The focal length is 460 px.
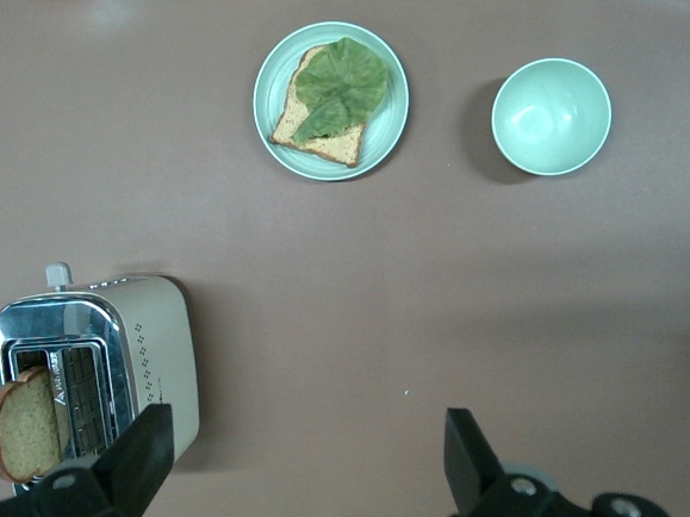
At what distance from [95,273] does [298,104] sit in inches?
14.67

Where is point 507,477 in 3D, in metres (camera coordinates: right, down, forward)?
(0.039, 0.053, 0.111)

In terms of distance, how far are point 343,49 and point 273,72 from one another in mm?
97

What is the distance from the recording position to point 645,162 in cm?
58.7

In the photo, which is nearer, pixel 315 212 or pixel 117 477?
pixel 117 477

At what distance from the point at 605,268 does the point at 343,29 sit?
0.458 meters

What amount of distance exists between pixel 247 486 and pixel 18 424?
0.316 meters

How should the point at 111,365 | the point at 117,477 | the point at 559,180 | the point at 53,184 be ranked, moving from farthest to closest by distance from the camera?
the point at 53,184 > the point at 559,180 > the point at 111,365 > the point at 117,477

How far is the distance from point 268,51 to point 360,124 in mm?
163

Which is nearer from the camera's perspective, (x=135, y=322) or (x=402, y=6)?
(x=135, y=322)

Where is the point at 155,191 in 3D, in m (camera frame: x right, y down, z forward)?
(-0.263, -0.094, 0.636)

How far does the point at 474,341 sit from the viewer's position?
24.29 inches

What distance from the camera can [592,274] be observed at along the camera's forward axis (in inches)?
23.65

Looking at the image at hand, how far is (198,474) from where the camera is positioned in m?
0.658

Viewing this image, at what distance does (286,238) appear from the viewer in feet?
2.056

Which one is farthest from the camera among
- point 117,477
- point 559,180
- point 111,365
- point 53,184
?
point 53,184

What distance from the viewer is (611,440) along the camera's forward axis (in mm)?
612

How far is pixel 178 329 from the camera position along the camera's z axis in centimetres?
59.0

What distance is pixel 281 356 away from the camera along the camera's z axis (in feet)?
2.090

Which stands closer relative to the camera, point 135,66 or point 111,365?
point 111,365

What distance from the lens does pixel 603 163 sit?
591 mm

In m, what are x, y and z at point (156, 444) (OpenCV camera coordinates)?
(-0.057, 0.056, 0.137)

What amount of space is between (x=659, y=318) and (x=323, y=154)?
48.4cm
